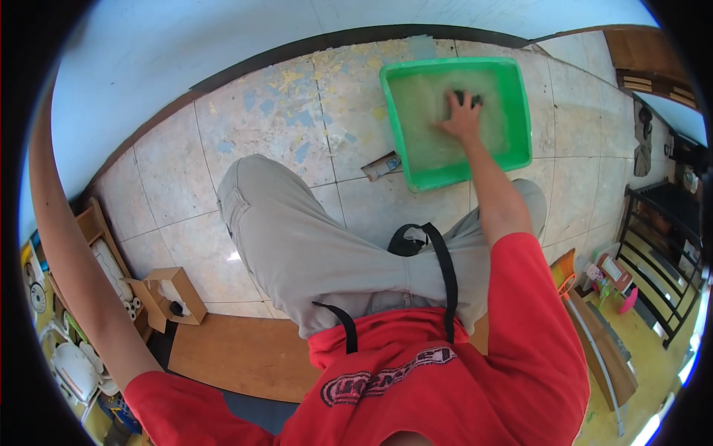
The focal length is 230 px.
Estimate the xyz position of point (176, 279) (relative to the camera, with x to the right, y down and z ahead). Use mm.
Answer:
(-810, 231, 681)

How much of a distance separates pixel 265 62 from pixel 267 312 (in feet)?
2.964

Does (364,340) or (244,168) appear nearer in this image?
(244,168)

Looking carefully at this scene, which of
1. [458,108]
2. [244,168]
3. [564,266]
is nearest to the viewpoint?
[244,168]

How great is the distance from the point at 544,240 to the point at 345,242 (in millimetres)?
904

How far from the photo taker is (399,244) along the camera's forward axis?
68.8 centimetres

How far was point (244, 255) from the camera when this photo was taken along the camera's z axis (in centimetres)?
32.0

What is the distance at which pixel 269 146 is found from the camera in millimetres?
575

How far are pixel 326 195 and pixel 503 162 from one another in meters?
0.544

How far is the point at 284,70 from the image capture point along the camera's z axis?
19.13 inches

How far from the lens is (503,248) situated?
0.252 metres

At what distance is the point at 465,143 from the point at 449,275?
0.925ft

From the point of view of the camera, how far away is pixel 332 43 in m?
0.451

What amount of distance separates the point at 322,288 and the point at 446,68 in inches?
23.48

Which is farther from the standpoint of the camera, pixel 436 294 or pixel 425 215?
pixel 425 215

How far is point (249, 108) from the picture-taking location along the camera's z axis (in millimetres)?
522

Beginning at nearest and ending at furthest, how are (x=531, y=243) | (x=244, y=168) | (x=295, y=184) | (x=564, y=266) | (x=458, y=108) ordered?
(x=531, y=243), (x=244, y=168), (x=295, y=184), (x=458, y=108), (x=564, y=266)

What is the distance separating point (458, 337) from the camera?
0.417m

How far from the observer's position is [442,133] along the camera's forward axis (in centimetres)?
56.3

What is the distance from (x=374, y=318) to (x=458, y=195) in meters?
0.476

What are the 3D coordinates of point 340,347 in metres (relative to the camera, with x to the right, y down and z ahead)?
(-0.054, 0.229, 0.379)

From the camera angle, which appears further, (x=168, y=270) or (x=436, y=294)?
(x=168, y=270)

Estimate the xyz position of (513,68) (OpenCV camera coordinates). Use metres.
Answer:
(0.381, -0.412, 0.403)
